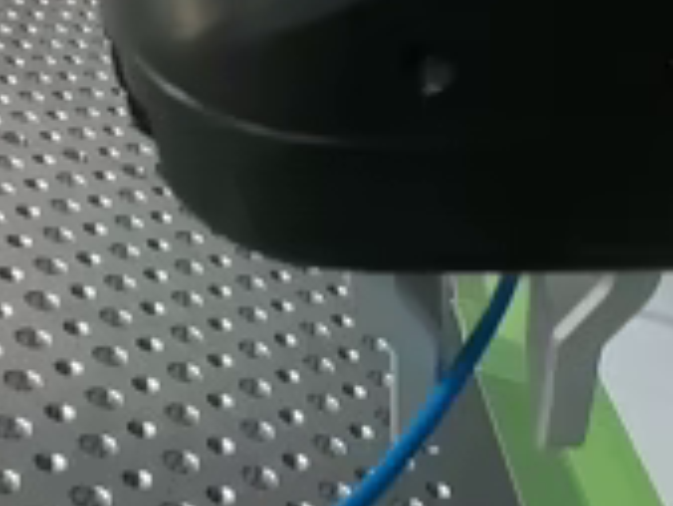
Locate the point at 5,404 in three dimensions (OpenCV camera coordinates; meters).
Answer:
(-0.079, 0.036, 0.291)

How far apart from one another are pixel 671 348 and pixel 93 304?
0.753 feet

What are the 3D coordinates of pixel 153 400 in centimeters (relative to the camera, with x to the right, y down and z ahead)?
(-4.7, 3.8, 31.3)

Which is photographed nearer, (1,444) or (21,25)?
(1,444)

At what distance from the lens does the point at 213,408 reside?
318mm

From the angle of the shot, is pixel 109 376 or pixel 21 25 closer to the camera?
pixel 109 376

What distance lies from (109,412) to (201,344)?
1.88 inches

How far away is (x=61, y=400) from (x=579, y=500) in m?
0.145

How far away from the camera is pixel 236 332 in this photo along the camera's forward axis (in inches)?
14.04

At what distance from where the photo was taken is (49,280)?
349 millimetres

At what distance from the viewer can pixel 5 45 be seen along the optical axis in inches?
19.39

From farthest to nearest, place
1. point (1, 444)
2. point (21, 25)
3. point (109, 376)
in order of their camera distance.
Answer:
point (21, 25)
point (109, 376)
point (1, 444)

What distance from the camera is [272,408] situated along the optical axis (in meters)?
0.327

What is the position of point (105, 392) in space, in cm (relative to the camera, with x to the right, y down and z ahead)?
(-5.9, 3.6, 31.1)

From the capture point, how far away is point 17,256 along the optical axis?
0.355 meters

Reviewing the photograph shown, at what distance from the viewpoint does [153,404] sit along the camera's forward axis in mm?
310

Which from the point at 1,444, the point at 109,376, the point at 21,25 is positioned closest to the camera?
the point at 1,444

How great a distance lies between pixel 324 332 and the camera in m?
0.375

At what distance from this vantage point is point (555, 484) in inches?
13.35

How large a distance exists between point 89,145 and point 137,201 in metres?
0.036

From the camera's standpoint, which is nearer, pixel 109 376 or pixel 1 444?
pixel 1 444

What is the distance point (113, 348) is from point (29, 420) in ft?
0.144

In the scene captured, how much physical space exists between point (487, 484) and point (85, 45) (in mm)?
284
